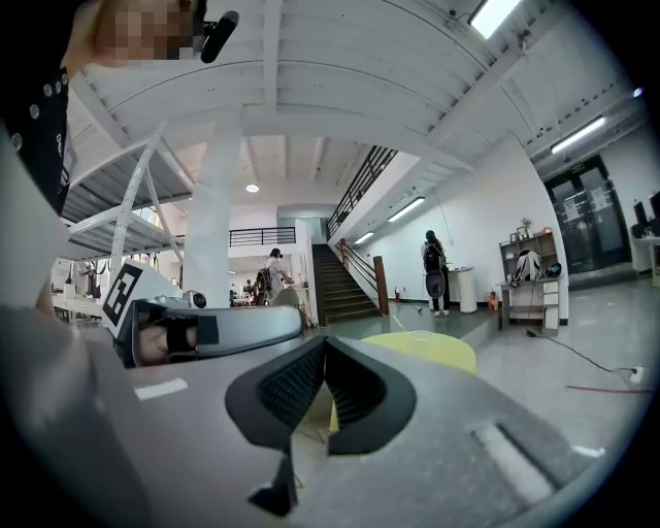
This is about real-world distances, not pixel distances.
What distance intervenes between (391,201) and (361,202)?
72.6cm

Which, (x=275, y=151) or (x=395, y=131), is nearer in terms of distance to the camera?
(x=395, y=131)

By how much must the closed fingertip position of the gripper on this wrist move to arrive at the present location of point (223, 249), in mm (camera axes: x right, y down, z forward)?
(-704, -134, 860)

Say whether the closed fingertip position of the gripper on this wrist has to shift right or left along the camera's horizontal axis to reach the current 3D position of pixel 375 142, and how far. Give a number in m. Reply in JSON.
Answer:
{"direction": "right", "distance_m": 0.596}

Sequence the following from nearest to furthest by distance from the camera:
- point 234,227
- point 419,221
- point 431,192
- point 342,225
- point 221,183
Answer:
point 221,183 → point 431,192 → point 419,221 → point 342,225 → point 234,227

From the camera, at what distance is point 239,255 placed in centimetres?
634.0

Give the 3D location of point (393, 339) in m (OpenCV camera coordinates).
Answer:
(0.395, 0.464, 0.819)

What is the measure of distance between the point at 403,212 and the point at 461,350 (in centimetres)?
334.9

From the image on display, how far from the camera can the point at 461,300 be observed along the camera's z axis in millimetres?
2073

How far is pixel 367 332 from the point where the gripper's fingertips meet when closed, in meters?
2.455

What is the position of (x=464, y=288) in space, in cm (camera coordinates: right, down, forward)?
(224.7, 44.6, 203.1)

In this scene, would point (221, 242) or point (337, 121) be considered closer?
point (221, 242)

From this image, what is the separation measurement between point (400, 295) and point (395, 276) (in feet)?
1.942

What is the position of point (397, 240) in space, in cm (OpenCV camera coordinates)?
(211.4, -59.4, 437.1)

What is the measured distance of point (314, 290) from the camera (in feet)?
9.516

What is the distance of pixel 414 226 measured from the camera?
3682 millimetres

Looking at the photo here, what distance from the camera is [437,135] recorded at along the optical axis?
1422mm

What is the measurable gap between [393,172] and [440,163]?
2.946ft

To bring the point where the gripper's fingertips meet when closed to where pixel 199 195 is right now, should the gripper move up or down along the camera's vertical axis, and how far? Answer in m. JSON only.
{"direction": "up", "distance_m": 0.495}

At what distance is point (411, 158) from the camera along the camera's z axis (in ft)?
6.308

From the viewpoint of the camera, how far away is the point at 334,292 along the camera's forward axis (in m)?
3.813

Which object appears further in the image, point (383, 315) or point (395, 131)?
point (383, 315)

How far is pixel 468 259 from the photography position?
2300 millimetres

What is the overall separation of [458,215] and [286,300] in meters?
3.471

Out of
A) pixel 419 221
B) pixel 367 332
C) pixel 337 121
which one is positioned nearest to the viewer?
pixel 337 121

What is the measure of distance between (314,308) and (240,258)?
5.153 m

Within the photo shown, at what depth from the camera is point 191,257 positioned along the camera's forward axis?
769 millimetres
